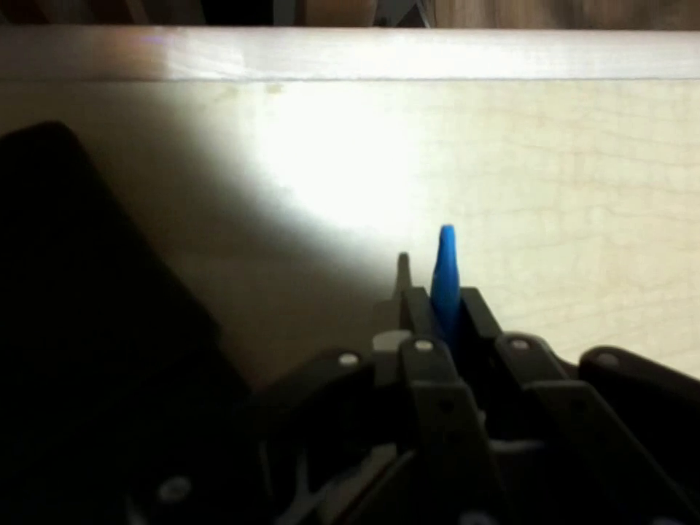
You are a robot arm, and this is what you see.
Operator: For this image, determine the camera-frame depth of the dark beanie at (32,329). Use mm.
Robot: approx. 168mm
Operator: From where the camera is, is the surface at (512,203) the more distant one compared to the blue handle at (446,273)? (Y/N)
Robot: Y
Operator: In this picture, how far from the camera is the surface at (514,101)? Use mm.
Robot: approx. 211mm
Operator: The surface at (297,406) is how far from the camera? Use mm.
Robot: approx. 104mm
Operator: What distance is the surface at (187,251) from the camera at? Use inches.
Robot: approx. 7.5in
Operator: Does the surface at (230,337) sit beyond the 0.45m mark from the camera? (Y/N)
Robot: N
